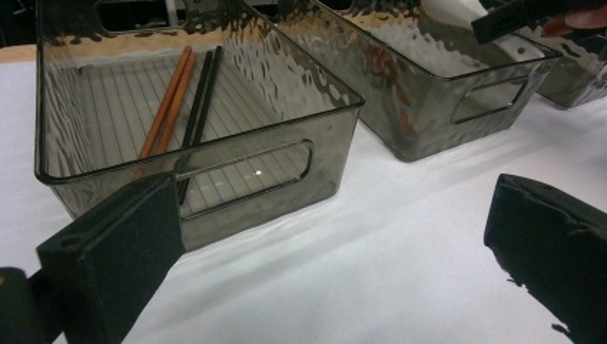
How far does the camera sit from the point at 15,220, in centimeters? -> ~18.9 centimeters
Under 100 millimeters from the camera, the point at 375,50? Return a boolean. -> false
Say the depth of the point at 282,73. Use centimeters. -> ~25.4 centimeters
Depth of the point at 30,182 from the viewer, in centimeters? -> ~21.0 centimeters
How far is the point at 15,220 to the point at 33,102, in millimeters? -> ~138 millimeters
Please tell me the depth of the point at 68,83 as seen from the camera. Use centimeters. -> ~22.7 centimeters
